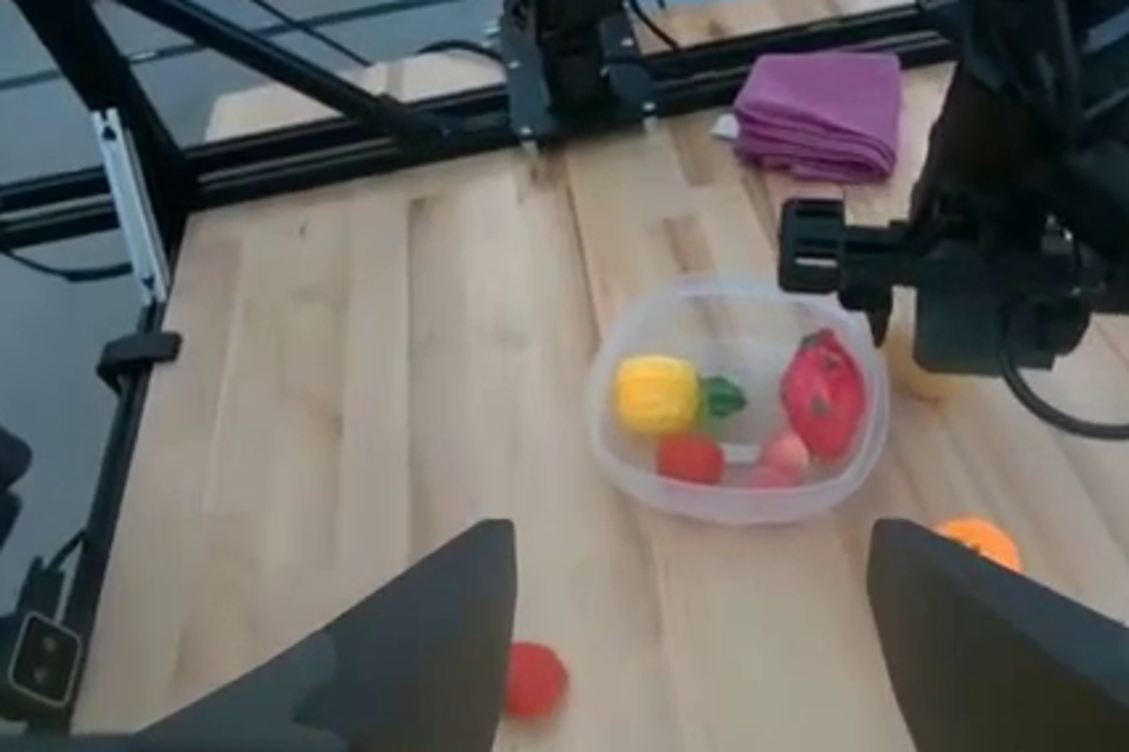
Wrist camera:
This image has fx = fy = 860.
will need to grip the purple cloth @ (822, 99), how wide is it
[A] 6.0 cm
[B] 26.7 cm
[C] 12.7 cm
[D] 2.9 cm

C

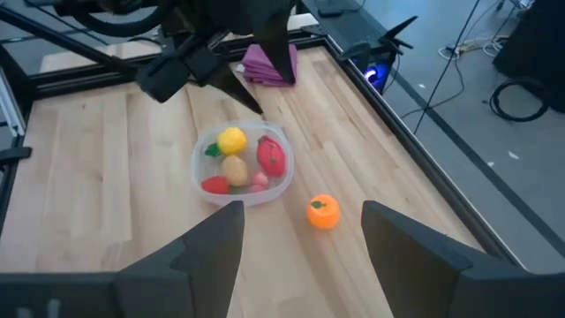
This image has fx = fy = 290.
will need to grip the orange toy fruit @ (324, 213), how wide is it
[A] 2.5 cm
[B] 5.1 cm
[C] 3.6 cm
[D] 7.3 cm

B

